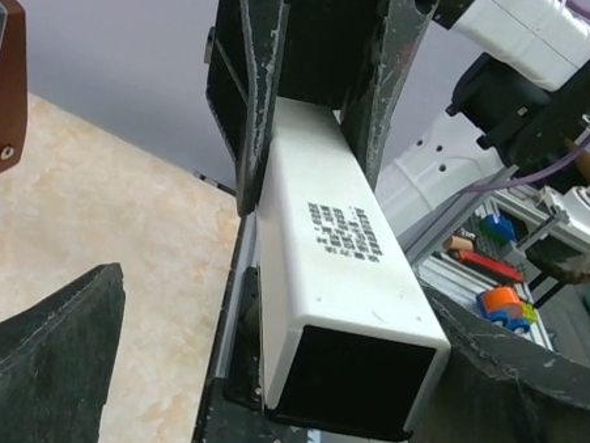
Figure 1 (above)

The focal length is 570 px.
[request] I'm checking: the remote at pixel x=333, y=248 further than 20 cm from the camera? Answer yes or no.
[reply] No
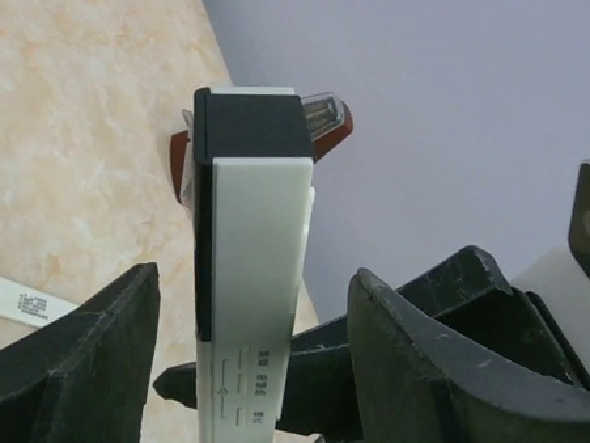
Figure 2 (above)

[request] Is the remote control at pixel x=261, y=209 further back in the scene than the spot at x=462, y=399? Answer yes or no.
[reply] Yes
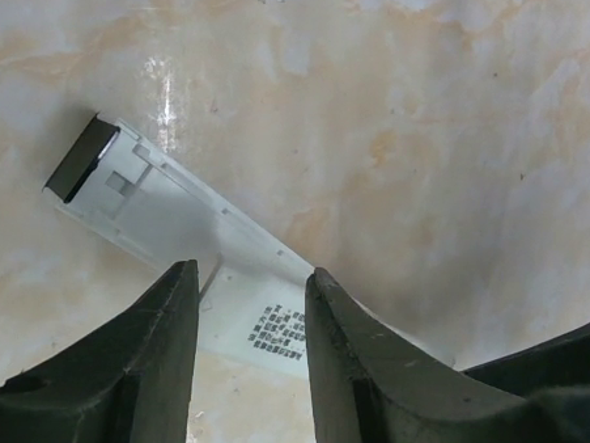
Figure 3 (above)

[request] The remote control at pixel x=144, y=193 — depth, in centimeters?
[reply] 15.4
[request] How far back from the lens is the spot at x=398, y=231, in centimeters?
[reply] 24.8
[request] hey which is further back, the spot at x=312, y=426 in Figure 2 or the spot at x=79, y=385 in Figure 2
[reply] spot at x=312, y=426 in Figure 2
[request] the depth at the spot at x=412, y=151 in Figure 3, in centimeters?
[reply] 24.1
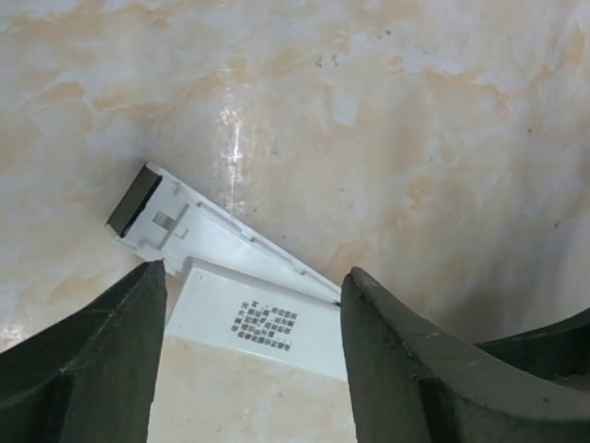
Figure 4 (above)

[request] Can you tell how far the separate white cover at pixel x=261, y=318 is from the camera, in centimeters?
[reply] 20.9
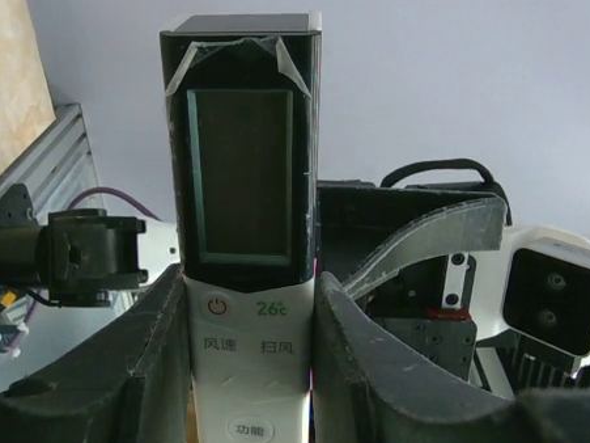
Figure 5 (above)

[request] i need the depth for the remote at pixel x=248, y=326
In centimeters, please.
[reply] 12.8
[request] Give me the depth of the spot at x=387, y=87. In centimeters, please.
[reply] 76.5
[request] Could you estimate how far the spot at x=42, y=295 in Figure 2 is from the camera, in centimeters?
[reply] 43.2
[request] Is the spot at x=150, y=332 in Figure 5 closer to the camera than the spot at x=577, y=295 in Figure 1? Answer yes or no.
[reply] Yes
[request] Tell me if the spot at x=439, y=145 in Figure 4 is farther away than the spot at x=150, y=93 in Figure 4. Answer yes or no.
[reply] Yes
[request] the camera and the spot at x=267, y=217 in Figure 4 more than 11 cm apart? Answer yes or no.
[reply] Yes
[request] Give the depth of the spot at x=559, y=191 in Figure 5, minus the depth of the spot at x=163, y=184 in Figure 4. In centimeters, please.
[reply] 66.3
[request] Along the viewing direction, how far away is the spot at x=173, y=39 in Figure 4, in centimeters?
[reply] 19.9
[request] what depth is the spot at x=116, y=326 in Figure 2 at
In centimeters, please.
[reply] 10.2
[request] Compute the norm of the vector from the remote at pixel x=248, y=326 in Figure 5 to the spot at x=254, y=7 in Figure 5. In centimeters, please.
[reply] 64.9
